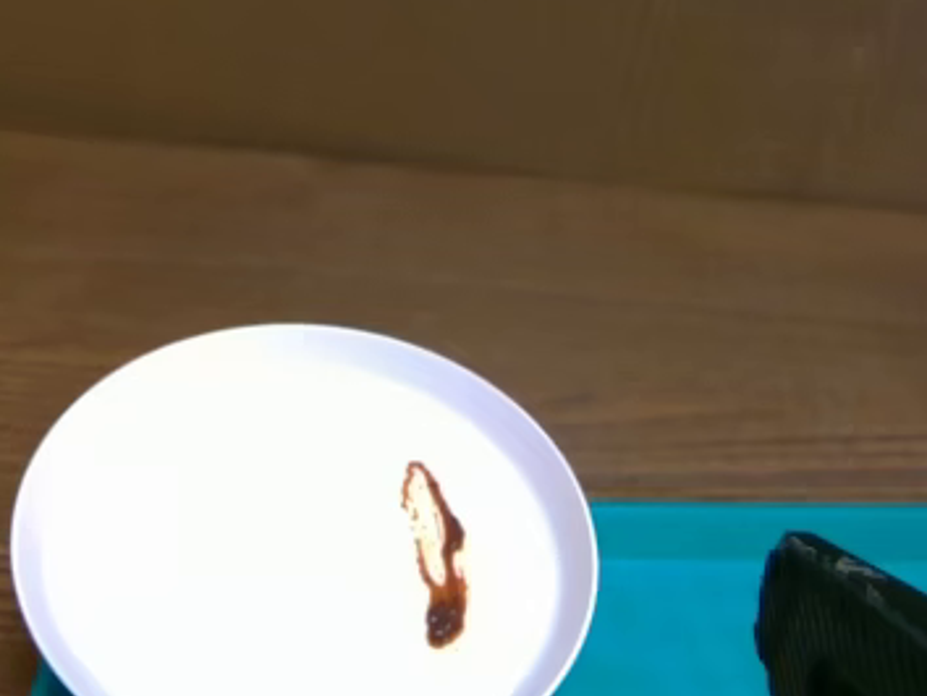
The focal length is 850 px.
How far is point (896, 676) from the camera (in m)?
0.073
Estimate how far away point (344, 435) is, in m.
0.333
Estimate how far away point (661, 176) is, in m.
0.621
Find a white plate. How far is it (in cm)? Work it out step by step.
Location: (221, 584)
Edge pixels: (14, 531), (593, 531)
Size in pixels = 593 - 14 = 579 px
Actual size ~ 18.7 cm
Distance = focal length * actual size / size in pixels = 850 * 18.7 / 579 = 27.5 cm
